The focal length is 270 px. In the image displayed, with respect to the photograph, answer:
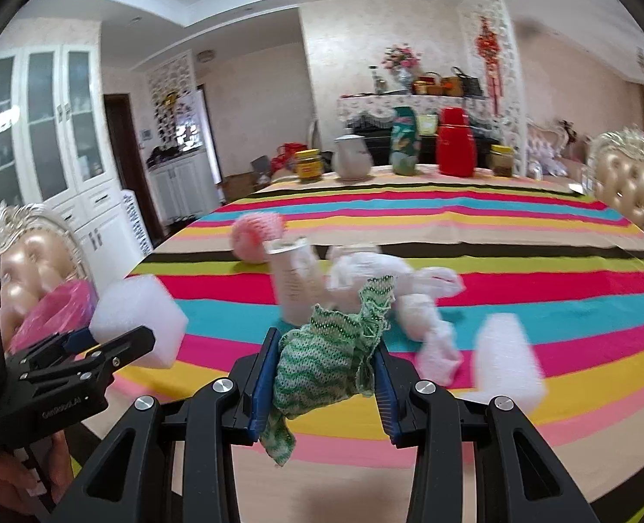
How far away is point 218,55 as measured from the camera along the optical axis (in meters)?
2.740

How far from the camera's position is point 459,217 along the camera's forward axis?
0.467 meters

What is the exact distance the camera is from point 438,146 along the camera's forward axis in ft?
2.540

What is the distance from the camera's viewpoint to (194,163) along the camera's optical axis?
9.321ft

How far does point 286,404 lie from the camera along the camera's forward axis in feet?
0.305

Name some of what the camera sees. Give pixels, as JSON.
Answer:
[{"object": "crumpled green knitted net", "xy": [325, 366]}]

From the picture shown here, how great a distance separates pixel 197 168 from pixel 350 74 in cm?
206.2

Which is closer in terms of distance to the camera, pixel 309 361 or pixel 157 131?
pixel 309 361

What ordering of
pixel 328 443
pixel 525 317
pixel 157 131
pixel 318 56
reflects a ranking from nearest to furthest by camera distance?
pixel 328 443 < pixel 525 317 < pixel 318 56 < pixel 157 131

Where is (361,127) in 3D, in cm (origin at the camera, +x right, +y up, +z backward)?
(36.1, 124.4, -223.1)

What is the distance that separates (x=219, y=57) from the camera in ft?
9.252

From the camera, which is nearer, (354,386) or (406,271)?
(354,386)

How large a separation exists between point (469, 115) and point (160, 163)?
11.831 ft

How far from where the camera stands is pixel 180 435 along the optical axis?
2.35 inches

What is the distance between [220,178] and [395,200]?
4231 mm

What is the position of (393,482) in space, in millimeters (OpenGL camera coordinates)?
(45, -139, -122)

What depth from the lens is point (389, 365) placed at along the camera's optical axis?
89 millimetres

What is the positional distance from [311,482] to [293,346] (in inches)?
4.39
